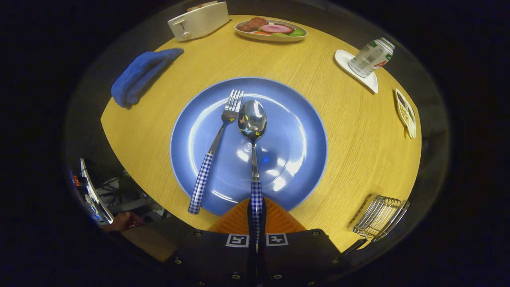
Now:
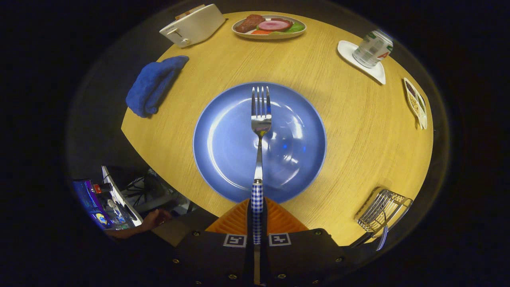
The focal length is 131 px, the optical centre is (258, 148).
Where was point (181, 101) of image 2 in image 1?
[165, 92]
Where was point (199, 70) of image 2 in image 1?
[191, 63]
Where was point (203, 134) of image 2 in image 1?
[183, 129]
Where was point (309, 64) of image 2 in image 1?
[306, 68]
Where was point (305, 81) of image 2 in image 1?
[301, 83]
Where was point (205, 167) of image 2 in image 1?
[181, 168]
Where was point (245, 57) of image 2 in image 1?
[242, 55]
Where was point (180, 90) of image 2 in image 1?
[167, 81]
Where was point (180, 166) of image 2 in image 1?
[153, 167]
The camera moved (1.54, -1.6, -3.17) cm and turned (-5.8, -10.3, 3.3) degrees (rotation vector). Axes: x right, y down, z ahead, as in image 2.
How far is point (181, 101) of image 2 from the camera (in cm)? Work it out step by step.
Same point in image 1: (165, 92)
Lens distortion: too large to triangulate
Estimated depth ~ 23.7 cm
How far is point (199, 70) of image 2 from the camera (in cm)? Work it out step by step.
Same point in image 1: (191, 63)
Lens distortion: too large to triangulate
Estimated depth ~ 23.1 cm
